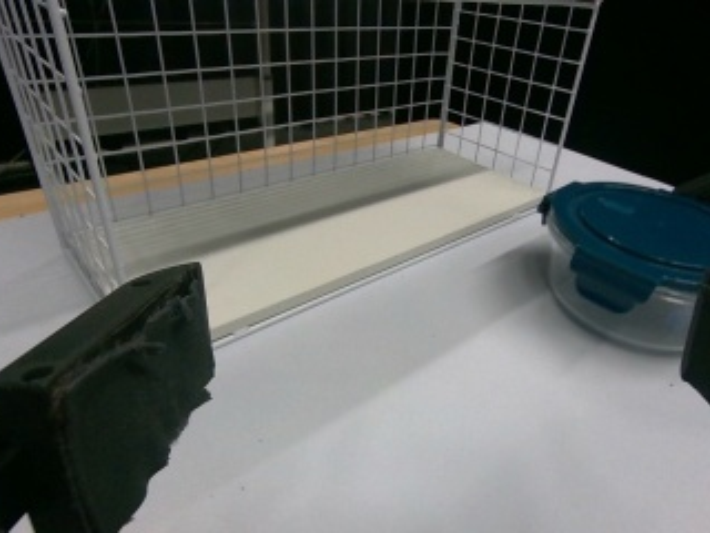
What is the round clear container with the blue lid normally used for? Storing food
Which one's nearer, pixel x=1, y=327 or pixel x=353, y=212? pixel x=1, y=327
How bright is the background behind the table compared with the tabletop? The background is very dark, while the tabletop is much brighter.
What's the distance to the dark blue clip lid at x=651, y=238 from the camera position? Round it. 0.30 m
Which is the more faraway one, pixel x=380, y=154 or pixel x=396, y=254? pixel x=380, y=154
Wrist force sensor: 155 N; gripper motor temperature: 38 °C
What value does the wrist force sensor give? The wrist force sensor reads 155 N.
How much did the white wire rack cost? Can't tell from the photo
